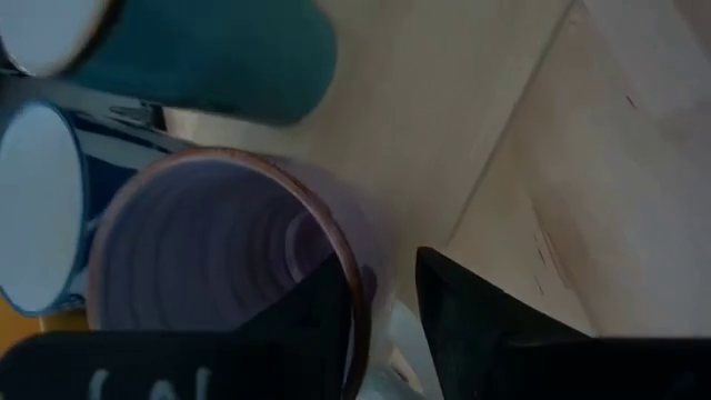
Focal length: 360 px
the surface at (276, 275) to the surface at (136, 225) dist ... 2.5 in.
viewer distance to the surface at (183, 298) ... 5.1 in.
dist the surface at (482, 210) to the surface at (209, 221) ... 9.0 in.
distance from the surface at (523, 58) to the surface at (504, 58) ... 0.3 in.
closer: the surface at (504, 58) or the surface at (209, 221) ... The surface at (209, 221).
the surface at (523, 58) range from camera ... 6.2 in.
